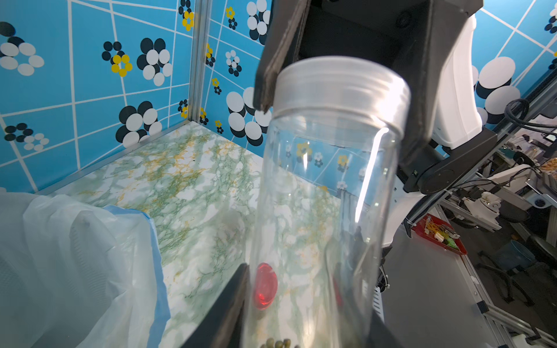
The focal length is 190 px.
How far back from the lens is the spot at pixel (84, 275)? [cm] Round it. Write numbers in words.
twenty-one centimetres
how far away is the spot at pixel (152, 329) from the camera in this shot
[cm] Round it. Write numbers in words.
twenty-two centimetres
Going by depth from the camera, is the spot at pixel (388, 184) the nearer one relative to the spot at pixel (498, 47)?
yes
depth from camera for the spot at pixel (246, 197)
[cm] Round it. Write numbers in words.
sixty-four centimetres
